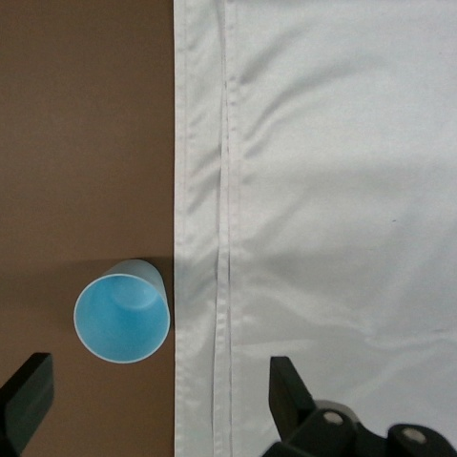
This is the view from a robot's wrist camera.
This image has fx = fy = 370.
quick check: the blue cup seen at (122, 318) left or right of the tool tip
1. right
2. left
2
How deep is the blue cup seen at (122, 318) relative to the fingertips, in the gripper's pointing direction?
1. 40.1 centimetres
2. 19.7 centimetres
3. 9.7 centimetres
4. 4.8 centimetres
2
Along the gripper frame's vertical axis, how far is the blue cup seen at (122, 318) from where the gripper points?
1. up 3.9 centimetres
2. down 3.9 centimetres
2
